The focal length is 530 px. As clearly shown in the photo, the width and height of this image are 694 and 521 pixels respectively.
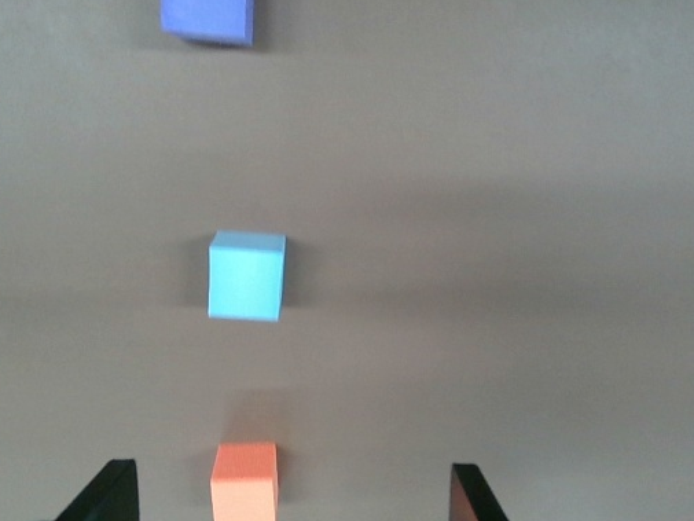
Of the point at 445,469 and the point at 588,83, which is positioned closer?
the point at 588,83

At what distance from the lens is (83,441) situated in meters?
0.536

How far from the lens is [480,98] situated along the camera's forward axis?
47.1 centimetres

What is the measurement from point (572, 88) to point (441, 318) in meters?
0.239

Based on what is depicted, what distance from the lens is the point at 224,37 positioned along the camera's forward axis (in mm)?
391

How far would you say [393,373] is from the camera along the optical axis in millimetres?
544

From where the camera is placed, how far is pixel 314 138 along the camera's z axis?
1.538 ft

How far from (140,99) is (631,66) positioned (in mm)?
425

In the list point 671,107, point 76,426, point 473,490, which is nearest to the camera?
point 473,490

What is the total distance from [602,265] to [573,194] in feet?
0.269

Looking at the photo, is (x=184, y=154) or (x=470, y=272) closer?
(x=184, y=154)

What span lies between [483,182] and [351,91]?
0.145 m

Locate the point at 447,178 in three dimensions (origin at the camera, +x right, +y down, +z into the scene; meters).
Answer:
(0.091, -0.075, 0.490)

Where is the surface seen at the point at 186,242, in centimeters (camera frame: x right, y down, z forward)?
(-14.8, -1.6, 48.5)

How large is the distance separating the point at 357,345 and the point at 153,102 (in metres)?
0.292

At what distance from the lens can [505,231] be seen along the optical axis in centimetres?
50.9

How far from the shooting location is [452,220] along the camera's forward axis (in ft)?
1.647

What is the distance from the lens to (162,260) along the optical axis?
48.9 centimetres

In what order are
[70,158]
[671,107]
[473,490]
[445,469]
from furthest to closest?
[445,469] > [671,107] > [70,158] > [473,490]

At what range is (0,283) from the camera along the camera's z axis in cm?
48.0

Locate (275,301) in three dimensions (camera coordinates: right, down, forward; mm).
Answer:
(-60, 35, 446)

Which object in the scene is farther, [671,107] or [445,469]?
[445,469]

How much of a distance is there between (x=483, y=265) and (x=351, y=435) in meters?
0.226
